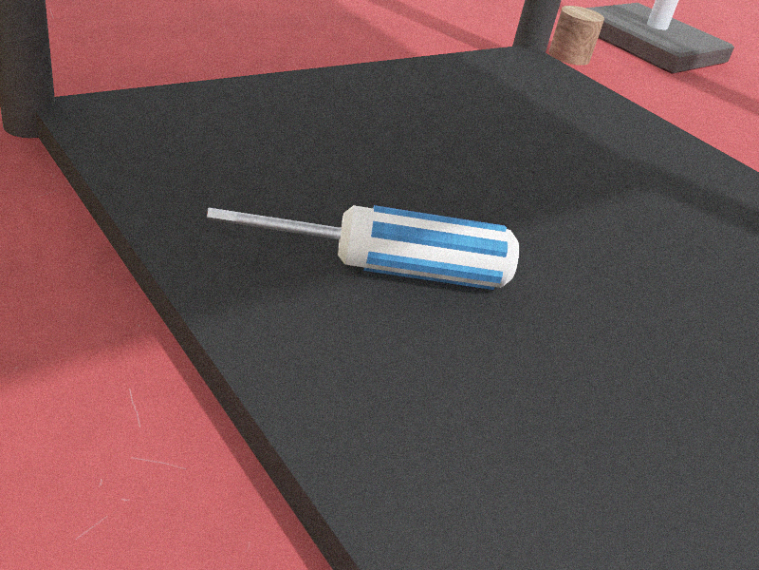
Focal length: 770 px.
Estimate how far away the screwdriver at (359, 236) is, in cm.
26.4
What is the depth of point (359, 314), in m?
0.25
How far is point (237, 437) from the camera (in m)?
0.22
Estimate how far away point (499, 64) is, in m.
0.46
